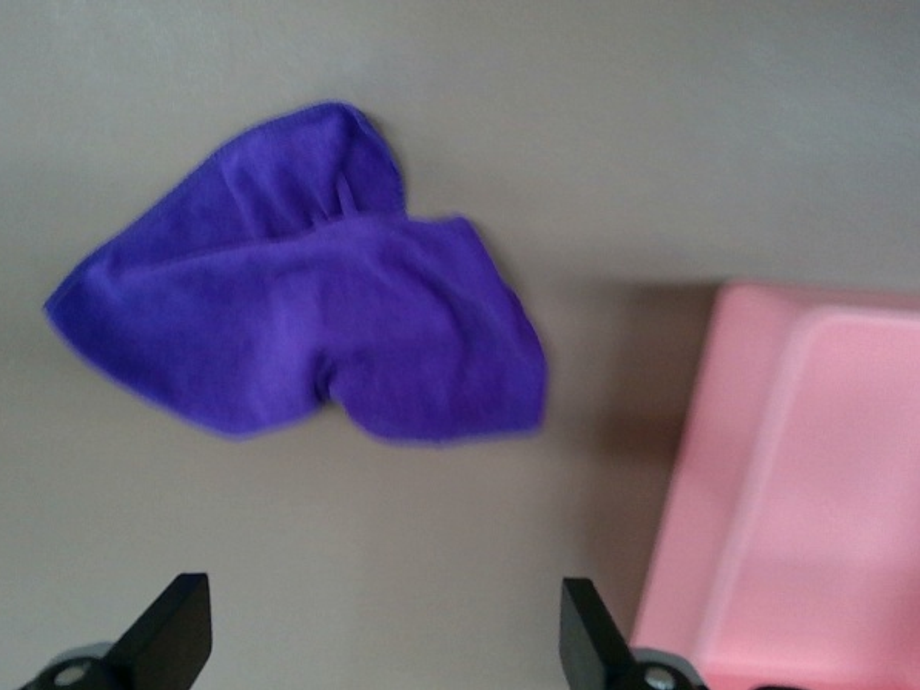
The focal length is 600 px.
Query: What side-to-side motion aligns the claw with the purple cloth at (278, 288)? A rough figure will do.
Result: left by 8 cm
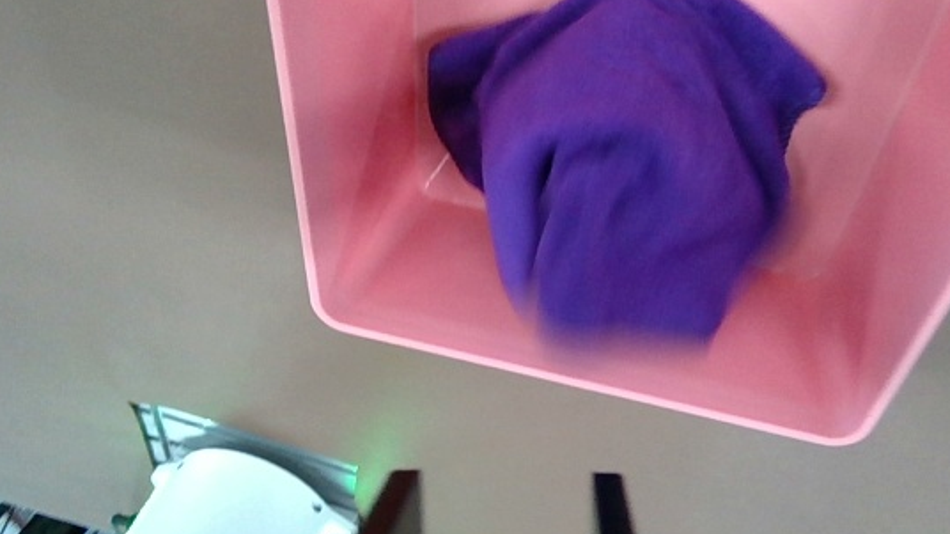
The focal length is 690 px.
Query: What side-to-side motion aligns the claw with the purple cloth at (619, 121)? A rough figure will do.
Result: right by 4 cm
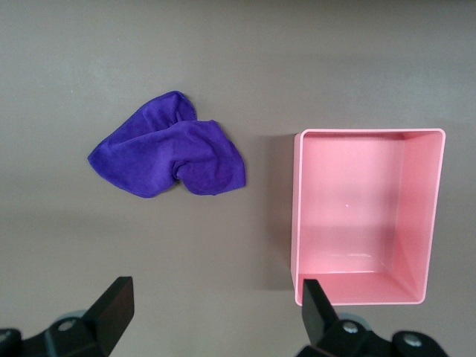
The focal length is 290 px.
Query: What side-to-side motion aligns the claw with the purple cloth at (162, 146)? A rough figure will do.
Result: left by 14 cm
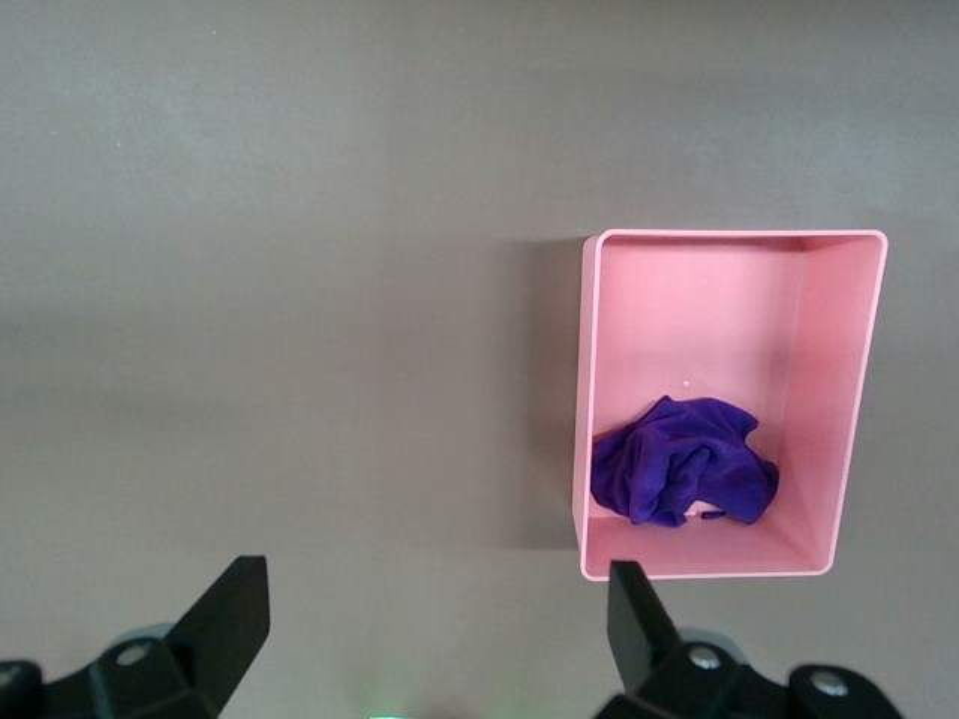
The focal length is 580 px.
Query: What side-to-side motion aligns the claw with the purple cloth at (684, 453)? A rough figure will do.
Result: right by 21 cm
